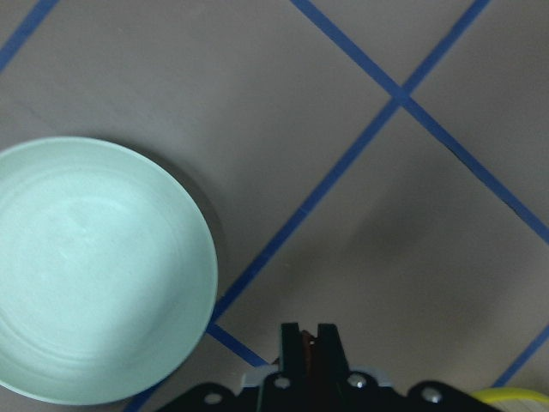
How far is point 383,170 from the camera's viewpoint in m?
0.320

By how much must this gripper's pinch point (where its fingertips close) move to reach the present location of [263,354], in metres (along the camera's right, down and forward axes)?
(-0.024, 0.066, 0.171)

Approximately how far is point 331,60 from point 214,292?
0.646ft

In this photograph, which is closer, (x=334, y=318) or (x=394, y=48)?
(x=394, y=48)

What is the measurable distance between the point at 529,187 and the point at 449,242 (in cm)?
8.2

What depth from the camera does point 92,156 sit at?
0.934 feet

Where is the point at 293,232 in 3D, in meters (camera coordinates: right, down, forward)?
(0.013, 0.022, 0.320)

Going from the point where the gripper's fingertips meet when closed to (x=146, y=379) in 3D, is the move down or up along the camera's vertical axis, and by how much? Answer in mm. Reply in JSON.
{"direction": "down", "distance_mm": 74}

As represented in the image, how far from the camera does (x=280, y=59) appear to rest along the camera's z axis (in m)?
0.302

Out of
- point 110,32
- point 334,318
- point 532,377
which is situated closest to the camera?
point 110,32

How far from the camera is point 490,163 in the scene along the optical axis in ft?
1.075

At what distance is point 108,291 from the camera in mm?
308

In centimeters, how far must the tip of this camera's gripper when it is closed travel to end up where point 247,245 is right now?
16.4

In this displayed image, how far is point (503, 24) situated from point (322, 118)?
16.3cm

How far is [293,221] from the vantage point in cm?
31.9

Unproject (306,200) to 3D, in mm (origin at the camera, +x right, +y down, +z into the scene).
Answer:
(23, -4, 318)

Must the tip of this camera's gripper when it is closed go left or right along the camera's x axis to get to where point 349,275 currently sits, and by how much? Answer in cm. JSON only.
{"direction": "right", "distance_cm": 4.7}

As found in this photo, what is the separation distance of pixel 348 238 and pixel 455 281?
0.103 meters

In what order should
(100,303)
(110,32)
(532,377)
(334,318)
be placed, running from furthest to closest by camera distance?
(532,377)
(334,318)
(100,303)
(110,32)

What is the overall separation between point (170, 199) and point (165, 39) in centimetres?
11.8

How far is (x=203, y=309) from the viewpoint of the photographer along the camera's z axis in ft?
0.979

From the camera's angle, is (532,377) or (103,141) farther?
(532,377)

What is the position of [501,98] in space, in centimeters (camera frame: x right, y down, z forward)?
(18.1, -8.7, 32.1)

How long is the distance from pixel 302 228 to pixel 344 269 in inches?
1.96

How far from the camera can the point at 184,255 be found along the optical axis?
30.8cm

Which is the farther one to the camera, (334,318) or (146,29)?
(334,318)

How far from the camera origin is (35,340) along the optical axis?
306 mm
